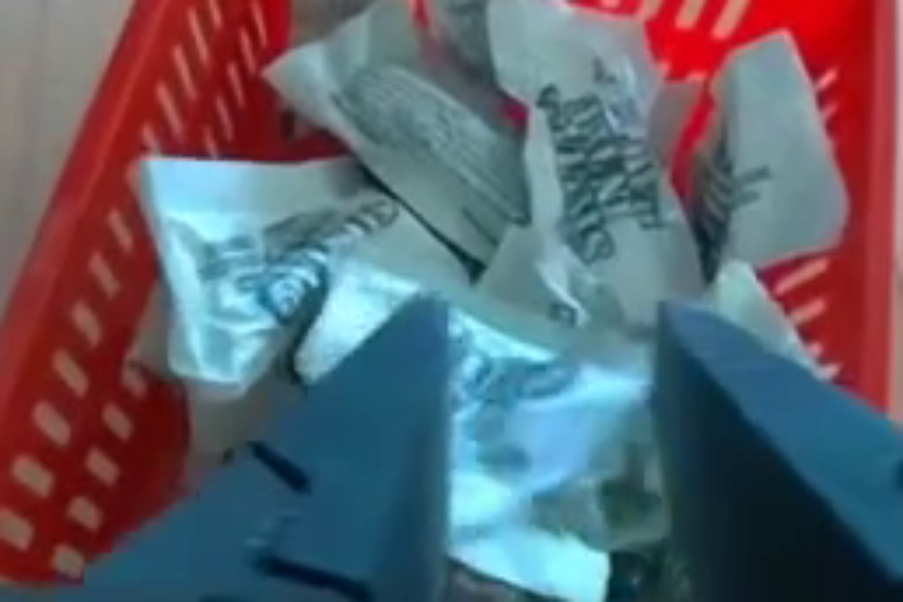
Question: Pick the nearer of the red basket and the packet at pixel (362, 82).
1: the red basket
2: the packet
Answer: 1: the red basket

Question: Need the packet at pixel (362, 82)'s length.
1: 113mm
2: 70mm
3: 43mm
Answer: 3: 43mm

